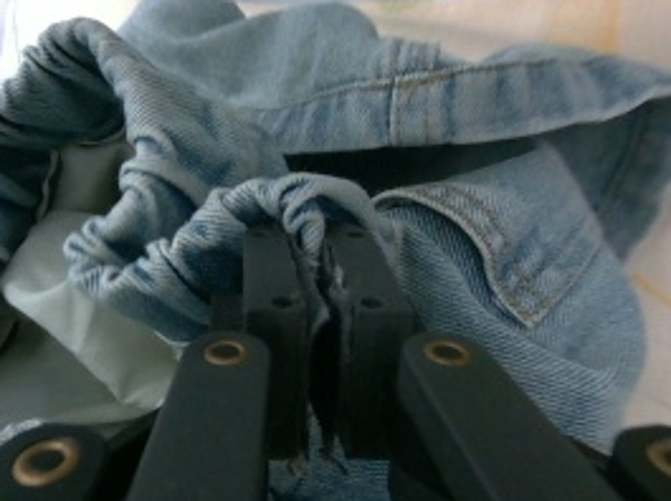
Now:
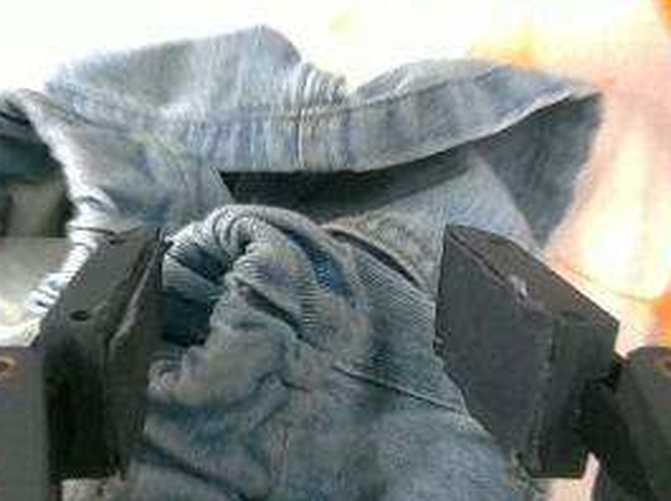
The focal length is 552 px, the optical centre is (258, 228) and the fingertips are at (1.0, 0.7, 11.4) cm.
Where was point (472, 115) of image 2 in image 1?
[583, 96]
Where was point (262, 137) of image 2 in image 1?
[343, 112]
